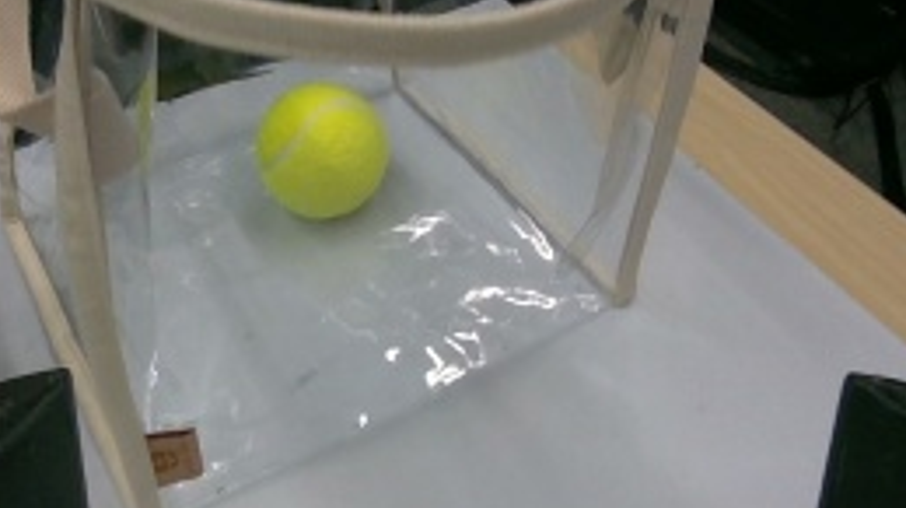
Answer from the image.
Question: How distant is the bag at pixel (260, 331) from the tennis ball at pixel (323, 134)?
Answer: 0.097 m

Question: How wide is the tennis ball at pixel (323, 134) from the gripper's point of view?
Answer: 0.064 m

